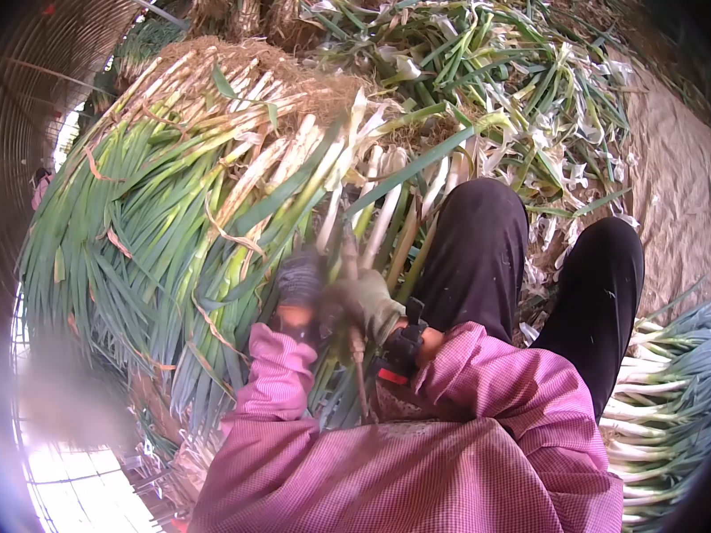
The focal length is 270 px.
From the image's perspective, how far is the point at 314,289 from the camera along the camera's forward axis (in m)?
0.424

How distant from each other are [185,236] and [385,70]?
762 mm

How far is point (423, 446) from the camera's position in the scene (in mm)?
238

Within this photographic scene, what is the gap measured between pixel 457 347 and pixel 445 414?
0.322 ft

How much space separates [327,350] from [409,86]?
74.3cm

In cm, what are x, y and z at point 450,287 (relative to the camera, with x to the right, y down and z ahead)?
(11.9, 2.6, 32.8)

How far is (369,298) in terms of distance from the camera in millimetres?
335

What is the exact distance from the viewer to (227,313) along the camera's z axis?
46.6 centimetres

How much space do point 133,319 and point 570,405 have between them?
822 mm

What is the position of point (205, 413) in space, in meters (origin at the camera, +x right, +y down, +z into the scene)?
(-0.359, 0.364, 0.520)

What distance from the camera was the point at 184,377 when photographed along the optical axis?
1.683 feet

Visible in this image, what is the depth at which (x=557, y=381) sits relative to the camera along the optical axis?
21.8 centimetres

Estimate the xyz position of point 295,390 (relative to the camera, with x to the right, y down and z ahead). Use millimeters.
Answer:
(-89, 187, 374)

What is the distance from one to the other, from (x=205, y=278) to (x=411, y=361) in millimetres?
448

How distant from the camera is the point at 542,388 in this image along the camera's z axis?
218mm

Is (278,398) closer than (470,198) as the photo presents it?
No

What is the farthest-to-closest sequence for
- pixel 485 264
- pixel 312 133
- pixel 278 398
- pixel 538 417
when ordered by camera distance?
pixel 312 133, pixel 278 398, pixel 485 264, pixel 538 417

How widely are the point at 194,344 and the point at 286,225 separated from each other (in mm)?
311

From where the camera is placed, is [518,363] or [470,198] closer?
[518,363]

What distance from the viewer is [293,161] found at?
46.4cm

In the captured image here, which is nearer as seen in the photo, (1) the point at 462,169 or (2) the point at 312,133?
(1) the point at 462,169

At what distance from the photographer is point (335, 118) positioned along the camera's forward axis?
45.8 centimetres

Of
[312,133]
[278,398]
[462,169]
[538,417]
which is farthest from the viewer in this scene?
[312,133]
